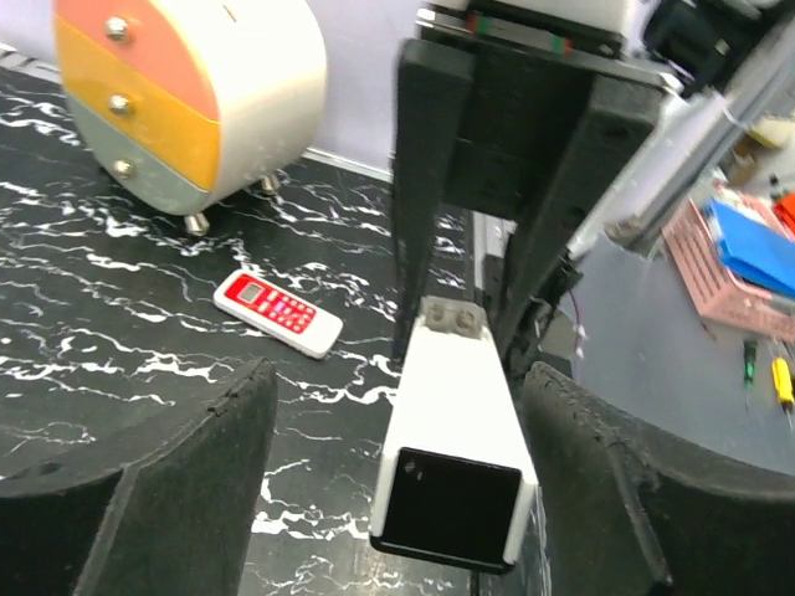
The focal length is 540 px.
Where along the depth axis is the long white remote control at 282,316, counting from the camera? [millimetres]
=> ~571 millimeters
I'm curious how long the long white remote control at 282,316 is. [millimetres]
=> ~136 millimeters
